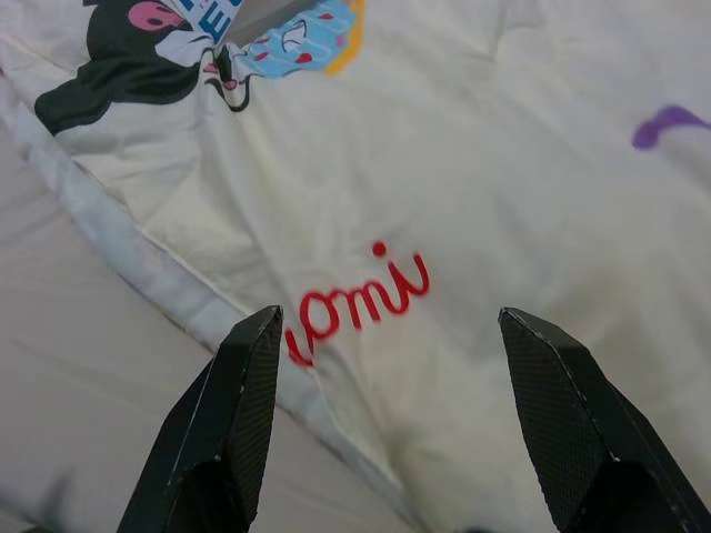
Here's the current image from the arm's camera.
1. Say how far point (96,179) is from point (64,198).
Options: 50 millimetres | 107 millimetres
50 millimetres
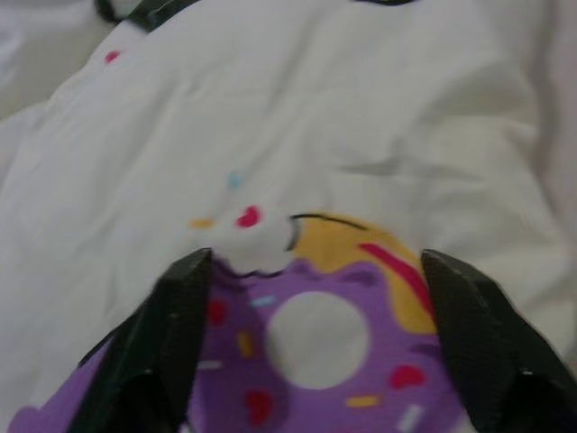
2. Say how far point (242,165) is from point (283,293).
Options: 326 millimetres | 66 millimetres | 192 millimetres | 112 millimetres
66 millimetres
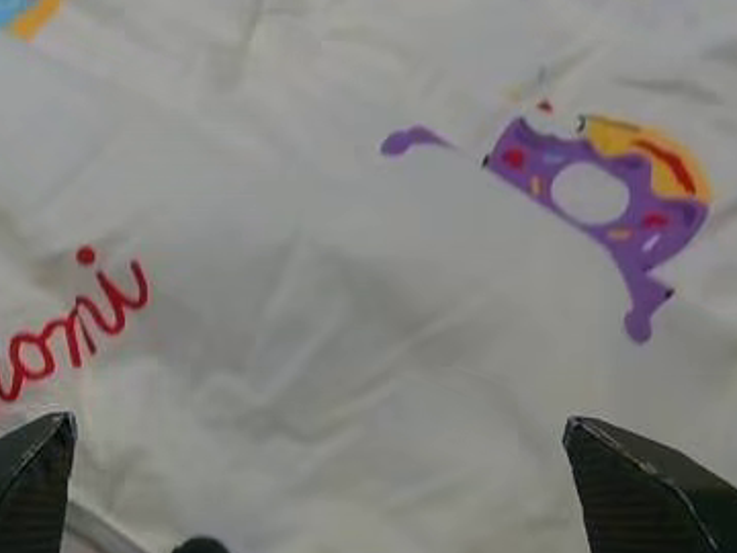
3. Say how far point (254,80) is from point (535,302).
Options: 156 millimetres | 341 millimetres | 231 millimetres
156 millimetres
